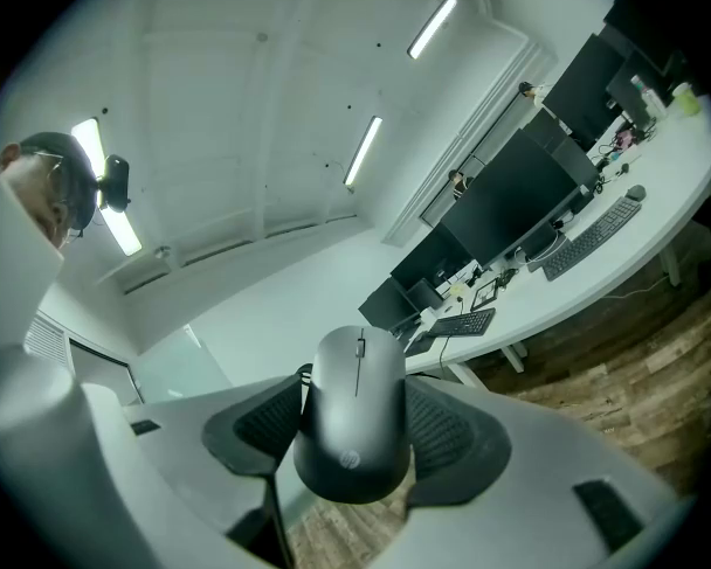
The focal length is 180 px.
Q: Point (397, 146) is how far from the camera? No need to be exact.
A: around 3.1 m
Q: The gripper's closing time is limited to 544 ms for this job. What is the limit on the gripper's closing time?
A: 544 ms
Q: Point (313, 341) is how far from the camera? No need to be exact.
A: around 2.2 m
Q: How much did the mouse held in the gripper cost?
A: I can't tell the mouse's price from a photo.
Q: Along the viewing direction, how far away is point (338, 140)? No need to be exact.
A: around 2.6 m
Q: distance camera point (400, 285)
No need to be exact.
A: around 1.5 m
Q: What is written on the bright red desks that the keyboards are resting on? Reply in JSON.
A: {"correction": "The desks the keyboards are resting on are white, not bright red, and no writing can be seen on them."}
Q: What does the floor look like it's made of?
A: Wood or wood-look planks
